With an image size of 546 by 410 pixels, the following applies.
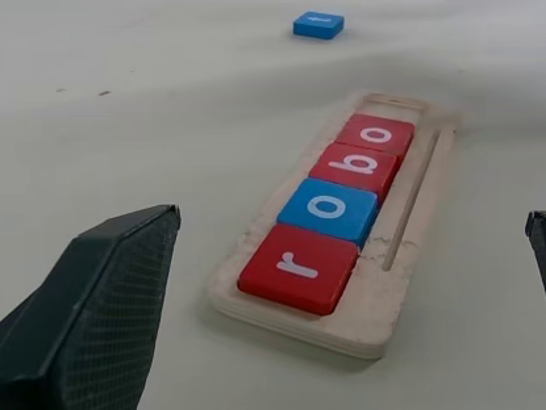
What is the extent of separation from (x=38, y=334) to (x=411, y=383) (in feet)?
0.40

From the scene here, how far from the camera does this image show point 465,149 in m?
0.26

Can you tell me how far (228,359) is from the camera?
166 mm

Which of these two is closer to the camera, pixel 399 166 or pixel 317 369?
pixel 317 369

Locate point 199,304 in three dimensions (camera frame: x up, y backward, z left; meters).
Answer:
(-0.035, -0.186, 0.025)

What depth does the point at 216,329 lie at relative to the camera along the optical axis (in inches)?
6.93

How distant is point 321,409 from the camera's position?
0.15 metres

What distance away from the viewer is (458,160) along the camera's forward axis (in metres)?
0.25

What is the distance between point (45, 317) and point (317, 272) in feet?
0.39

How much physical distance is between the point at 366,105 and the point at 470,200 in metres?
0.09

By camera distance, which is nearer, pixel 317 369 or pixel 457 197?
pixel 317 369

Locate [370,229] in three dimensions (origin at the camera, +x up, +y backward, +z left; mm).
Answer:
(-10, -200, -38)

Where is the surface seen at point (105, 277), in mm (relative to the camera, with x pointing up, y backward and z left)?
(-10, -70, 22)

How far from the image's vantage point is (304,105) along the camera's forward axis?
0.30 meters

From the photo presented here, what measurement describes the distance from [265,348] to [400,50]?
0.26 m

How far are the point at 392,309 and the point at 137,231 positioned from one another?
0.11 m

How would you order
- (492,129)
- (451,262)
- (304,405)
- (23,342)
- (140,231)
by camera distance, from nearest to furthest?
1. (23,342)
2. (140,231)
3. (304,405)
4. (451,262)
5. (492,129)

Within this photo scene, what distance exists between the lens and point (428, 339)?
0.550 ft

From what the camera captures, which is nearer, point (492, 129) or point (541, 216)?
point (541, 216)

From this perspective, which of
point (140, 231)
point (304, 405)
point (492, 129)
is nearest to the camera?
point (140, 231)

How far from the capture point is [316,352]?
0.17 meters

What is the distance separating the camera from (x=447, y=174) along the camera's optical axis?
9.64 inches

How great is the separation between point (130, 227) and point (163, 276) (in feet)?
0.06
